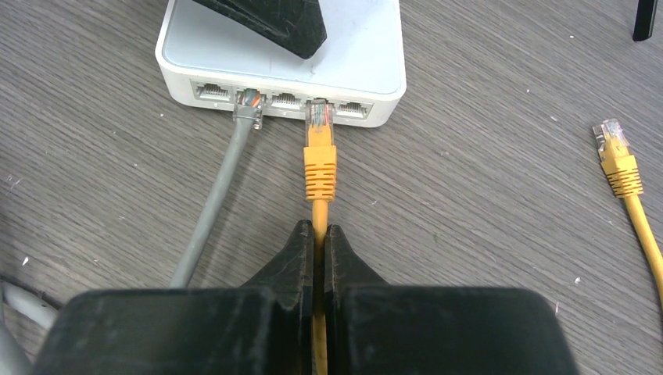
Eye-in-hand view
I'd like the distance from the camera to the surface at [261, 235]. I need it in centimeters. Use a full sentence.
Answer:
Measured from the camera, the surface at [261, 235] is 14.9 cm away.
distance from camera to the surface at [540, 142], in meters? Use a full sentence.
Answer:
The camera is separated from the surface at [540, 142] by 0.189 m.
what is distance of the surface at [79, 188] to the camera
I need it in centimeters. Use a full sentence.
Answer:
Relative to the camera, the surface at [79, 188] sits at a depth of 14.0 cm.
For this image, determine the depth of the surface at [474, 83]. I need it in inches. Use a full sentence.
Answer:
Looking through the camera, the surface at [474, 83] is about 7.5 in away.
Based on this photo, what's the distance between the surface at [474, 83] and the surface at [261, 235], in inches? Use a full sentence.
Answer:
The actual distance between the surface at [474, 83] and the surface at [261, 235] is close to 5.7 in.
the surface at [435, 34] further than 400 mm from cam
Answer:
nope
